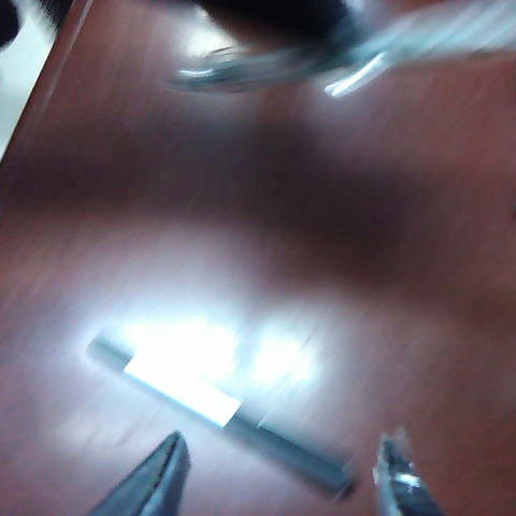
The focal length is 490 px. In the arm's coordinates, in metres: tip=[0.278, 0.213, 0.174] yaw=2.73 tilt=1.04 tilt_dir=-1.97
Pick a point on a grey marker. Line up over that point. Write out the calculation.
Grey marker: pixel (223, 411)
Spot straight below the gripper: (308, 486)
Error right in the image: about -0.039 m
Error up in the image: about 0.030 m
Image right, in the arm's axes = (cos(yaw), sin(yaw)) = (cos(2.73), sin(2.73)) = (-0.916, 0.400)
Image up, in the arm's axes = (-sin(yaw), cos(yaw)) = (-0.400, -0.916)
Move = error right * image right + error up * image up = -0.039 * (-0.916, 0.400) + 0.030 * (-0.400, -0.916) = (0.024, -0.043) m
Goal = tip + move = (0.278, 0.213) + (0.024, -0.043) = (0.302, 0.170) m
Distance to move = sqrt(0.024^2 + (-0.043)^2) = 0.049 m
Lined up before moving (within 0.02 m)? 0.049 >= 0.02, so no
